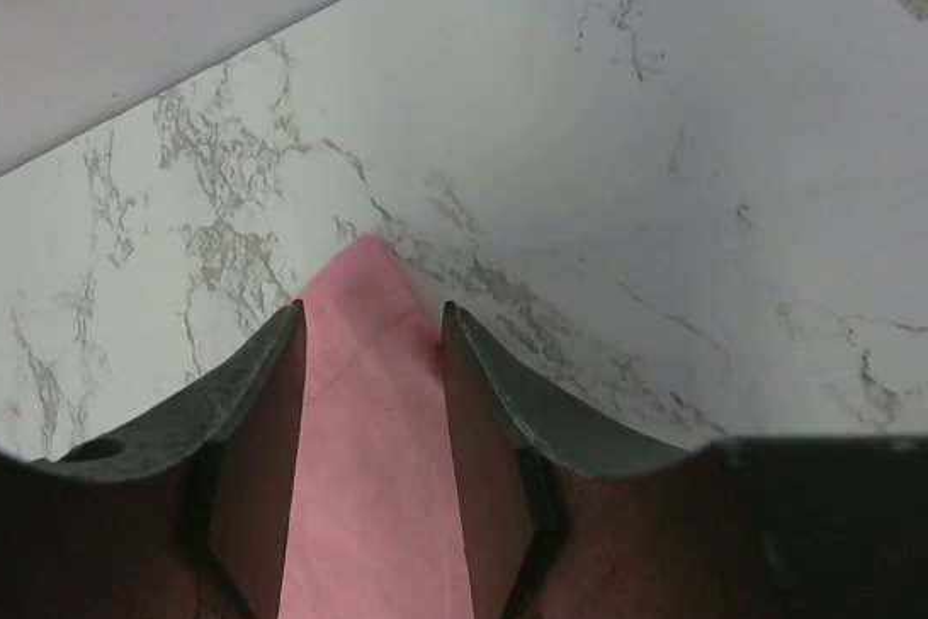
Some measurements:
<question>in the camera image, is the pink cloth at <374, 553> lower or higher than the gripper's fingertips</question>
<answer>lower</answer>
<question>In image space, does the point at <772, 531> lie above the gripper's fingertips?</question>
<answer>no</answer>
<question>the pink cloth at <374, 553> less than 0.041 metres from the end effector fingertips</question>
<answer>no</answer>
